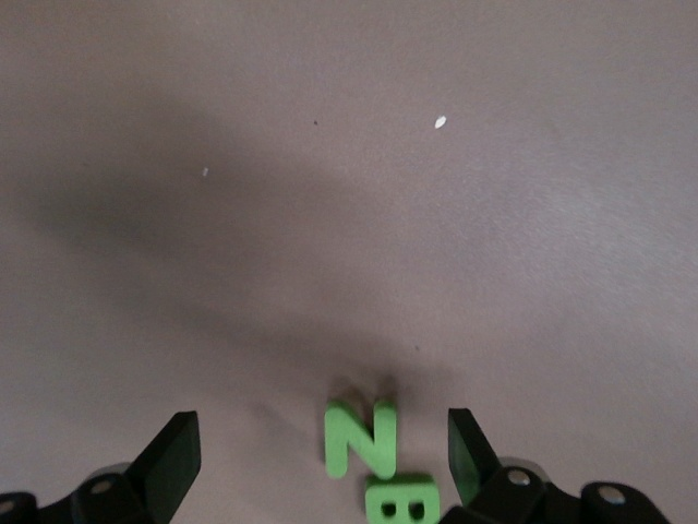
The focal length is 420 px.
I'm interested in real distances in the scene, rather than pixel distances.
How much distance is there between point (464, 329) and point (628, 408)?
3.05 inches

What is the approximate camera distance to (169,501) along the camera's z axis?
0.12 metres

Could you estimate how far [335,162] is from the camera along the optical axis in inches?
6.49

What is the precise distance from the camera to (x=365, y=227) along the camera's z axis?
0.17 meters

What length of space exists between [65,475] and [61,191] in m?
0.13

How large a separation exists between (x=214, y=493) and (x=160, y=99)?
0.555ft

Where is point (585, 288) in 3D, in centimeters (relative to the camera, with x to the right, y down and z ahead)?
(9.4, 1.0, 16.8)

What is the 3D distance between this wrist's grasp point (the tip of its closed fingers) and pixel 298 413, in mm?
21

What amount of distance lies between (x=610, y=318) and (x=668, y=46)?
0.10m

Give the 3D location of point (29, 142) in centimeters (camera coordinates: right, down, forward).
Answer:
(-13.0, -4.9, 16.9)

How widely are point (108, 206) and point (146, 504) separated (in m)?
0.12

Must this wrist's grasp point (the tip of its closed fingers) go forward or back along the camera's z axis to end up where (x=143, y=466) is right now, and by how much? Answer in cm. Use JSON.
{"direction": "back", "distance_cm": 5.0}

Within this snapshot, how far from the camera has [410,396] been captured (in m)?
0.18

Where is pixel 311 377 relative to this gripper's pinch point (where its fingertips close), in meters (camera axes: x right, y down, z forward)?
(-0.006, -0.012, 0.014)

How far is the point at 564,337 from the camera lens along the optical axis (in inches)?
6.74

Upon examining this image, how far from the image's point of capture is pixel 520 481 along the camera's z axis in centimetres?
10.1

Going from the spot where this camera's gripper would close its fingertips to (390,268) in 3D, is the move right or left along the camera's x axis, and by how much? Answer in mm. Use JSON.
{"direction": "right", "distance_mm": 27}

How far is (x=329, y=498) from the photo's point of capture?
7.29 inches

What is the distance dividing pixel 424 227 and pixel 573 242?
2.32 inches

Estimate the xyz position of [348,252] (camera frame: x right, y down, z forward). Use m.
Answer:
(-0.001, -0.004, 0.170)

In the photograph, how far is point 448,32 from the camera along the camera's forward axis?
157 mm

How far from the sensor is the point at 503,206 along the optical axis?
0.17 meters
